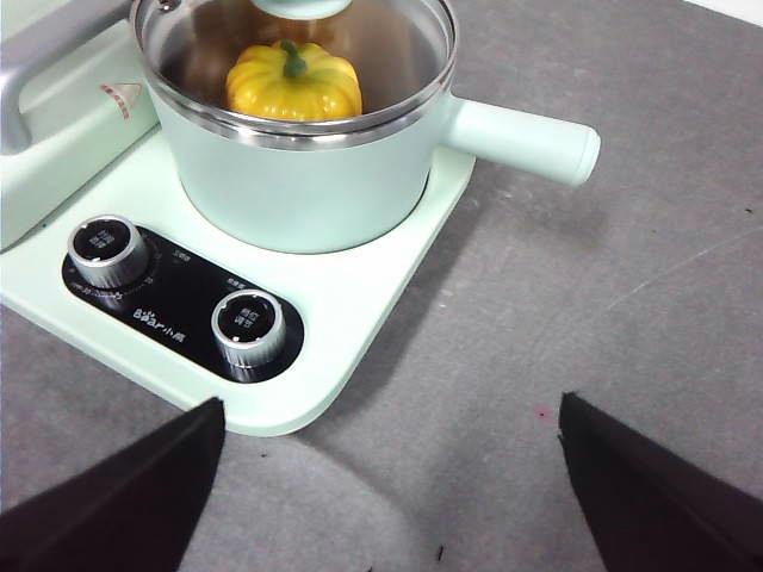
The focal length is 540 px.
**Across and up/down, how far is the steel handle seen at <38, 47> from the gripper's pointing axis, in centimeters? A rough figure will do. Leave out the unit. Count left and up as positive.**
17, 9

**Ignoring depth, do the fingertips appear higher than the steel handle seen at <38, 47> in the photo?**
no

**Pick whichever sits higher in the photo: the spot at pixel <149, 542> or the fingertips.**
the fingertips

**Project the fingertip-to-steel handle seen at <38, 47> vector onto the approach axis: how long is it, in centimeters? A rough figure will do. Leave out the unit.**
18

